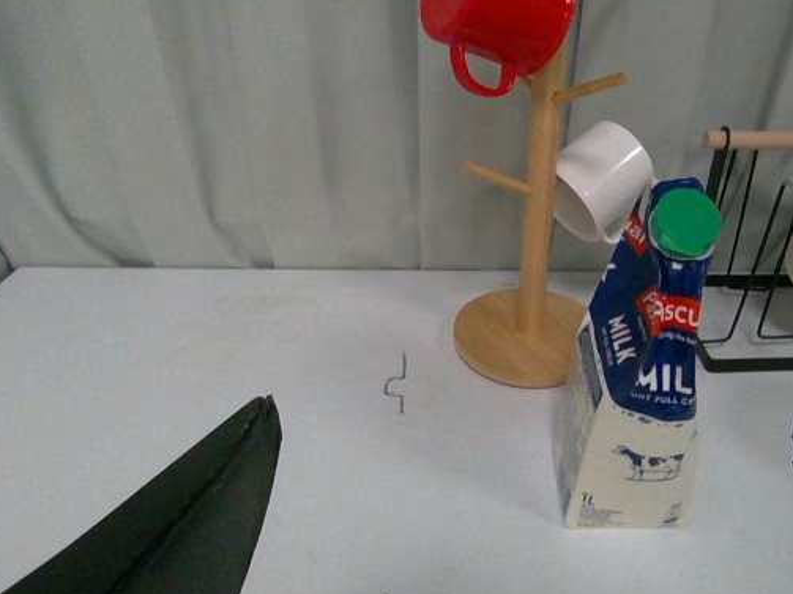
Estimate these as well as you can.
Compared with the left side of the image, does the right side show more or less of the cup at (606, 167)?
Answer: more
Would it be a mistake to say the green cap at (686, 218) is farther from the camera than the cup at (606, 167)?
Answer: yes
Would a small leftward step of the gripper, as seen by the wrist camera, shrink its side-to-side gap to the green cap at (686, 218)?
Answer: no
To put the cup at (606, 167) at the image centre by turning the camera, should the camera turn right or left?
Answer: right
